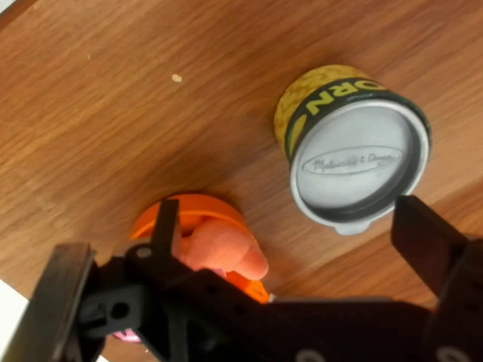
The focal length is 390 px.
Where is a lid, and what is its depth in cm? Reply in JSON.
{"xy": [359, 162], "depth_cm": 18.7}
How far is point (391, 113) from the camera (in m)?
0.174
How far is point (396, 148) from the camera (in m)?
0.184
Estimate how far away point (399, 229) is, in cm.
15.6
